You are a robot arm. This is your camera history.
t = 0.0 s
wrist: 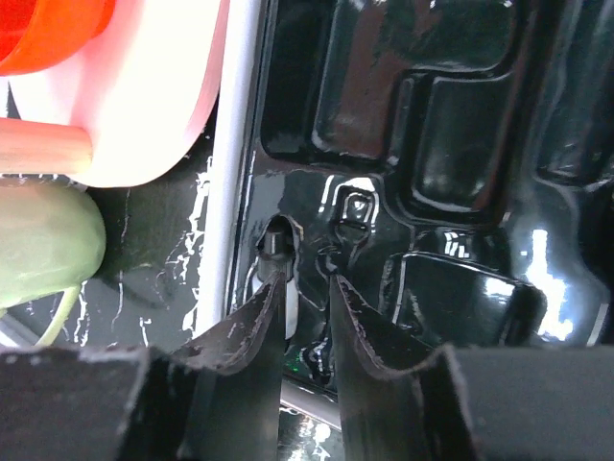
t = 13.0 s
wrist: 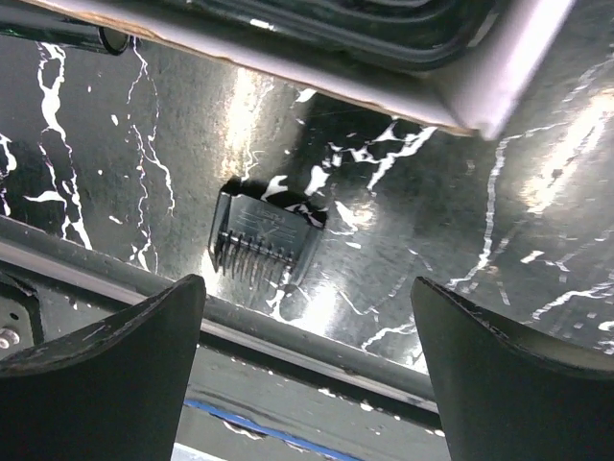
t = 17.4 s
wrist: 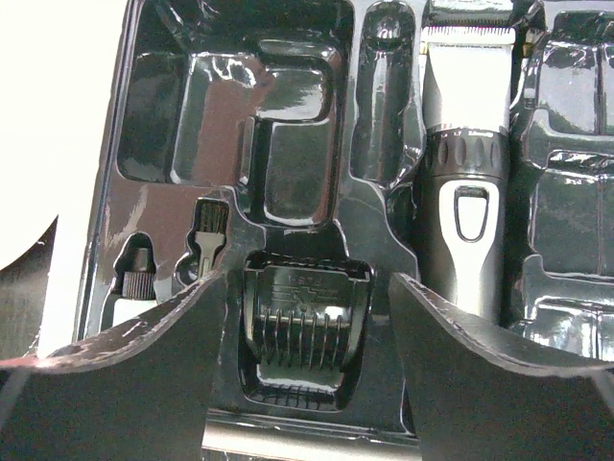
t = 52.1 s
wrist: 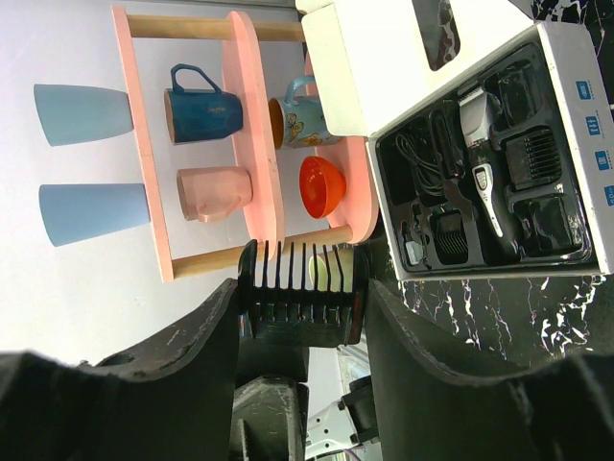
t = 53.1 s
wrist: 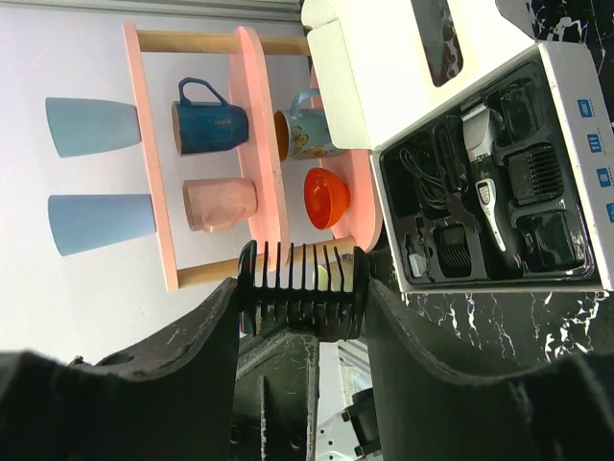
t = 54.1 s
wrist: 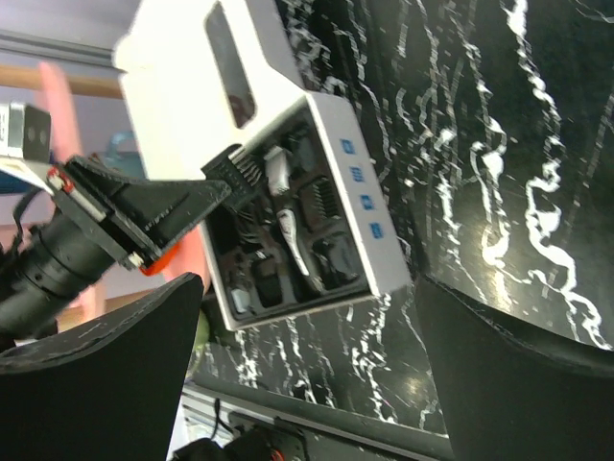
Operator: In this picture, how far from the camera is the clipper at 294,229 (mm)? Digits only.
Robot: 418
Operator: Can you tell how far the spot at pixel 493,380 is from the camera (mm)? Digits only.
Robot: 87
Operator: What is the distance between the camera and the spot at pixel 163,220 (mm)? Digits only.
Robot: 304
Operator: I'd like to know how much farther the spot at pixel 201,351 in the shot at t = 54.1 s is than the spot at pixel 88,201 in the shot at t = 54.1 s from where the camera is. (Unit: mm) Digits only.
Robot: 437
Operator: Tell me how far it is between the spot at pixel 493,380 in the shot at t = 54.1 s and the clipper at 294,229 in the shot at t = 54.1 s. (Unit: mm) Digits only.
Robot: 339
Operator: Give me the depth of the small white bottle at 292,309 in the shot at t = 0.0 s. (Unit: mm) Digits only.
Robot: 165
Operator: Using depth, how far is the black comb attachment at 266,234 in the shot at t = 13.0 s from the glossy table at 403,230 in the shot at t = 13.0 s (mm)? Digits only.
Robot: 63
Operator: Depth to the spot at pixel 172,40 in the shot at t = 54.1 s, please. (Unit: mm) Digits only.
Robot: 508
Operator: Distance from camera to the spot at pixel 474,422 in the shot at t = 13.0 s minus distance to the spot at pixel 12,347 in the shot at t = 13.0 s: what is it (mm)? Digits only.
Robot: -164
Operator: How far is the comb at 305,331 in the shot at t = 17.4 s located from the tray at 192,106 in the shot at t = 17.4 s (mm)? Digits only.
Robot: 142
